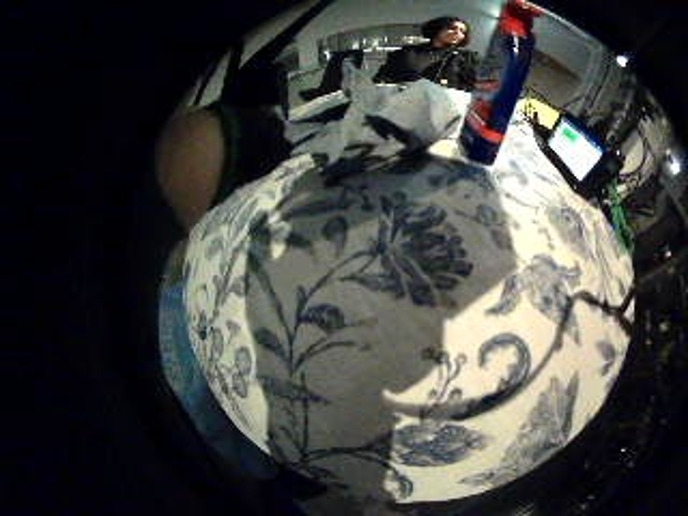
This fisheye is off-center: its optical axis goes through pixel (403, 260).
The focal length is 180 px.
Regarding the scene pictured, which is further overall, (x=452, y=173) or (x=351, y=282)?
(x=452, y=173)

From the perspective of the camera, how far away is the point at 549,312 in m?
0.105

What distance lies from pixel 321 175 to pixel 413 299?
155 mm

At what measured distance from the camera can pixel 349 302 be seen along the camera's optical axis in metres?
0.110

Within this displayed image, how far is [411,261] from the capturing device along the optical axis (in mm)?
122

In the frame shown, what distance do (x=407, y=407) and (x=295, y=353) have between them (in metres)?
0.080

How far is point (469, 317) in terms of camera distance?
0.347 ft

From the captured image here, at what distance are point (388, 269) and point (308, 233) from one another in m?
0.075

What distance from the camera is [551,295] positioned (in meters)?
0.111

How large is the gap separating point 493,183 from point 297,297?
208mm

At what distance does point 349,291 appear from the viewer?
0.369 feet

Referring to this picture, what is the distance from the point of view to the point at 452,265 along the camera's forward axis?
121mm

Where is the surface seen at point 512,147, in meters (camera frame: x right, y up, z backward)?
(0.175, 0.181, -0.207)

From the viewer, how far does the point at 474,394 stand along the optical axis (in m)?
0.084

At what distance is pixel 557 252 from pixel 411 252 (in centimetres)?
14.7

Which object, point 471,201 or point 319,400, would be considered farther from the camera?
point 471,201

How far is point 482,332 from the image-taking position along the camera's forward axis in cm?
10.1

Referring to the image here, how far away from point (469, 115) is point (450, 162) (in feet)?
0.215

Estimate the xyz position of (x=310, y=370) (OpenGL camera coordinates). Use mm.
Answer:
(-60, -72, -89)

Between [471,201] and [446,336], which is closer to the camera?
[446,336]

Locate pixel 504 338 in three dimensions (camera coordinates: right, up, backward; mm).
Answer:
(68, -53, -99)
